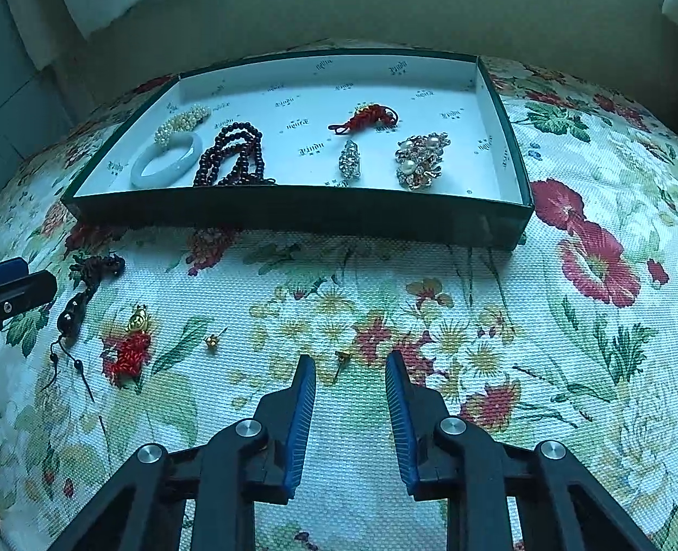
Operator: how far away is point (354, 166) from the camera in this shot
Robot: approximately 19.9 cm
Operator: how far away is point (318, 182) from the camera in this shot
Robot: approximately 20.8 cm
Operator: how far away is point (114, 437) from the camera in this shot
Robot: approximately 13.0 cm
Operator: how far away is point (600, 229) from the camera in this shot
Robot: approximately 16.7 cm
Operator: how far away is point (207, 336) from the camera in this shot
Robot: approximately 15.8 cm
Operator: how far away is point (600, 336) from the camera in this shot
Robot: approximately 13.1 cm
